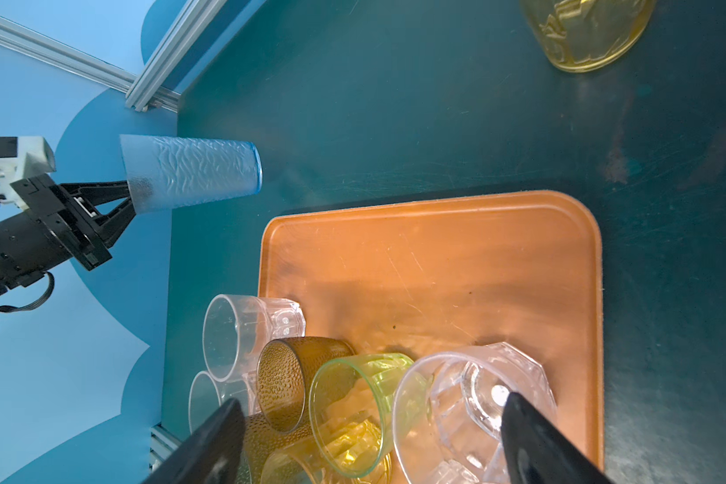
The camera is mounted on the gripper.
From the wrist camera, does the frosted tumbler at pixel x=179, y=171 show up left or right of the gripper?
left
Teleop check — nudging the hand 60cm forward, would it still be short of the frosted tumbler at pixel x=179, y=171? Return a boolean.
false
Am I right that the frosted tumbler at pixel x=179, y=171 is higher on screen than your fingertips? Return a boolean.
true
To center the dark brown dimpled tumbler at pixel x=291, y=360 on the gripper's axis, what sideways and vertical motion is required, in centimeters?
left: 6.5cm, then down: 12.3cm
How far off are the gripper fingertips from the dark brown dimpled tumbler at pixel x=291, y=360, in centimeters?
approx. 19.3cm
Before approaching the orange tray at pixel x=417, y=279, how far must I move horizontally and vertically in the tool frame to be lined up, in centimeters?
right: 5.1cm, then down: 6.5cm
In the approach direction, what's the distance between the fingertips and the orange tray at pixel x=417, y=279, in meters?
approx. 0.168m
